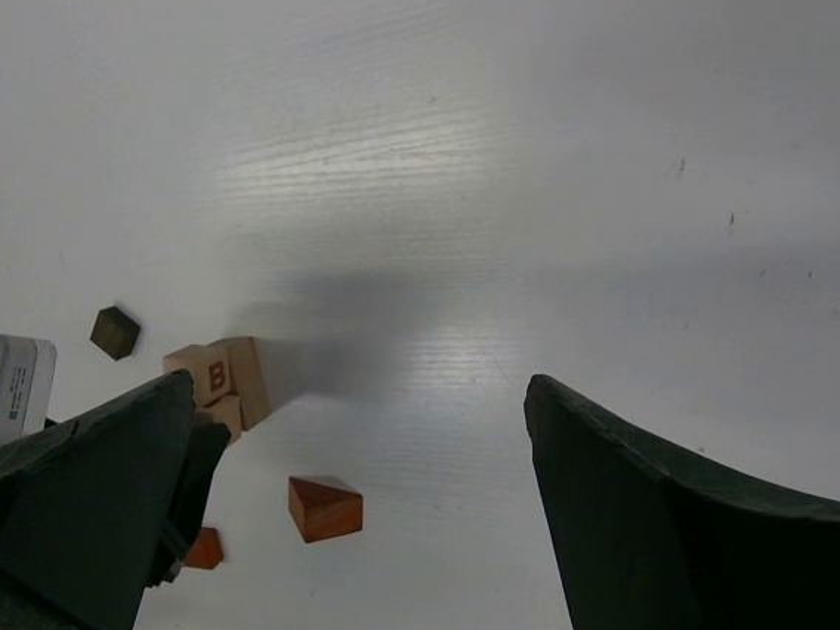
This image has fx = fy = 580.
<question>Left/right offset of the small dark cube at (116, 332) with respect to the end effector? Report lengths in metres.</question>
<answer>Left: 0.194 metres.</answer>
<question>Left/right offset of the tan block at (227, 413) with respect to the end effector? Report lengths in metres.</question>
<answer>Left: 0.093 metres.</answer>
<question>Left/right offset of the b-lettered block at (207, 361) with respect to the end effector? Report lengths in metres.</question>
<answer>Left: 0.103 metres.</answer>
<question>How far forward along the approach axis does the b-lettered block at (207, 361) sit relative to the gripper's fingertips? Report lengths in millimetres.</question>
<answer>129 millimetres.</answer>
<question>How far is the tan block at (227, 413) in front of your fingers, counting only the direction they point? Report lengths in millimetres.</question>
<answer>109 millimetres.</answer>
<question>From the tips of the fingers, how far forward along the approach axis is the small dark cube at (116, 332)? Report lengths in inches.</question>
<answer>7.3 inches.</answer>
